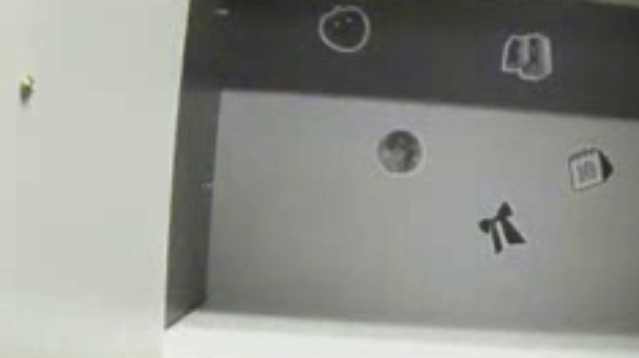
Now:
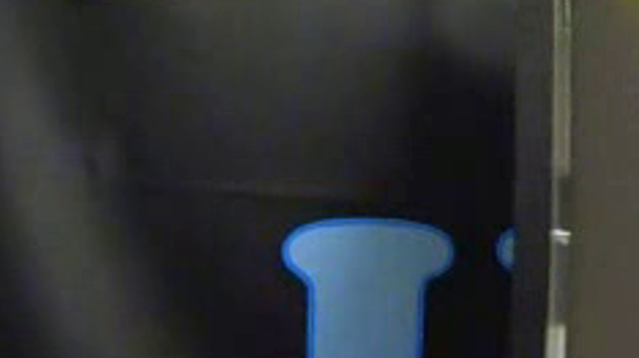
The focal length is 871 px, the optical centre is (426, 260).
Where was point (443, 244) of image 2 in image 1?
hidden
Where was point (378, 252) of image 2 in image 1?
hidden
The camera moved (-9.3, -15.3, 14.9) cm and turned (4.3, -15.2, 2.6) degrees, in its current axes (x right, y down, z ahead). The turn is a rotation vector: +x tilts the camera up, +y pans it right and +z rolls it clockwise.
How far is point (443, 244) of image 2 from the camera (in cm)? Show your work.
Match in image 1: hidden, so can't triangulate
Depth ≈ 80.6 cm
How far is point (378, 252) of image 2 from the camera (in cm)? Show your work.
Match in image 1: hidden, so can't triangulate
Depth ≈ 81.0 cm
